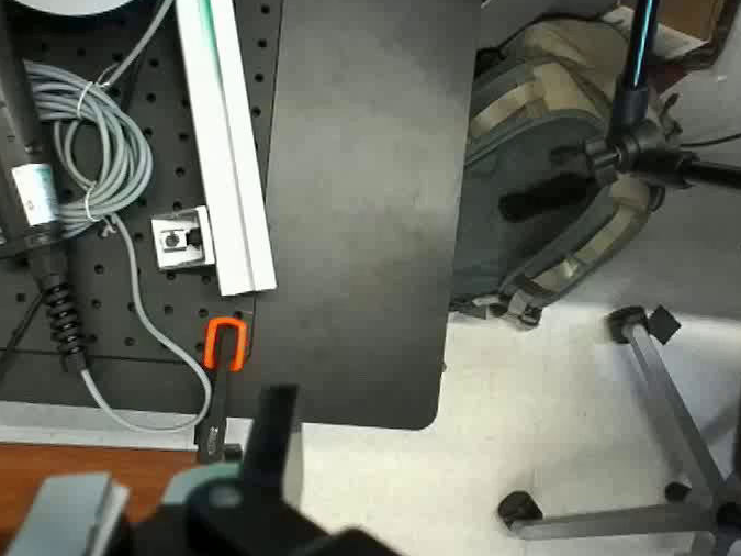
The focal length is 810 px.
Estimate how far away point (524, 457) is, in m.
1.457
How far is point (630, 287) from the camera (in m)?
1.487
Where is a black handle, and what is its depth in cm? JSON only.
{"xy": [8, 126], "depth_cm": 49.0}
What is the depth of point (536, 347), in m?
1.454
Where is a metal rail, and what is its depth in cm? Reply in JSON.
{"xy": [222, 123], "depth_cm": 53.8}
